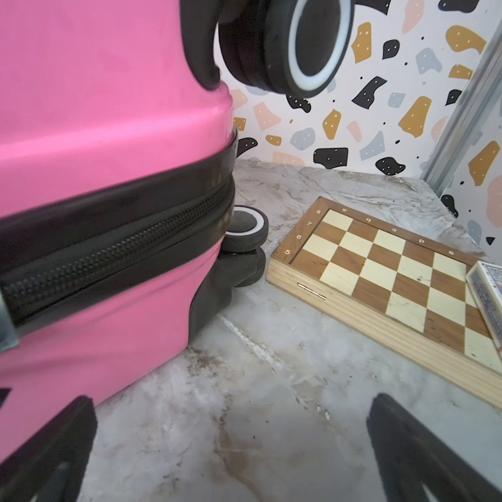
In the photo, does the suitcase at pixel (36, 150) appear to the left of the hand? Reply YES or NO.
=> YES
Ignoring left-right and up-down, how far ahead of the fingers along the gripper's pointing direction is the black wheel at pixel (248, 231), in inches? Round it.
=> 6 in
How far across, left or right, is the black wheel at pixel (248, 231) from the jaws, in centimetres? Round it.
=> 1 cm right
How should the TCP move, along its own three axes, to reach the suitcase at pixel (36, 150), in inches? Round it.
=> 2 in left; 3 in up; 1 in forward
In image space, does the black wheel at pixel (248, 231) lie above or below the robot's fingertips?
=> above
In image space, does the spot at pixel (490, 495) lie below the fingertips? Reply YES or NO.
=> YES
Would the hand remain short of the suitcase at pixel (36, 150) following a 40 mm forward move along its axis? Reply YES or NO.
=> NO
